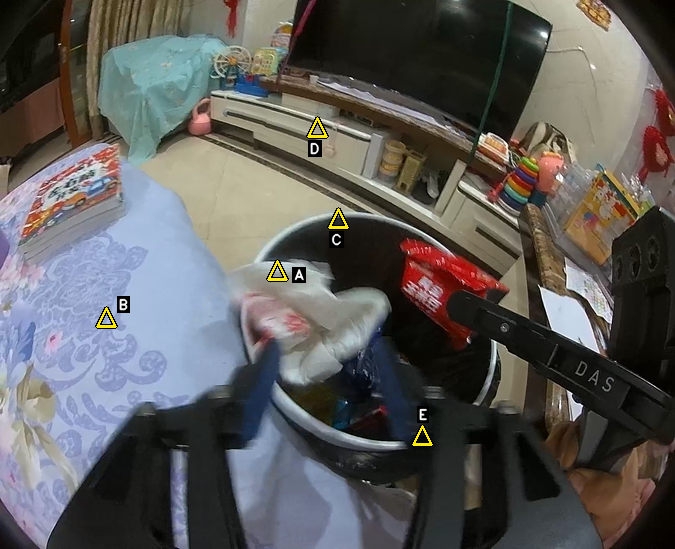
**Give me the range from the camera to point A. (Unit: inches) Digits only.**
6.1

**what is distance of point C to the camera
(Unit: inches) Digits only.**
9.0

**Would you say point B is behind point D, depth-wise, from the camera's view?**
No

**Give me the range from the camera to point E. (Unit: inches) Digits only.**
2.4

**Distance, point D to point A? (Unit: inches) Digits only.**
44.6

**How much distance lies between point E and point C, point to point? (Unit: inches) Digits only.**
7.7

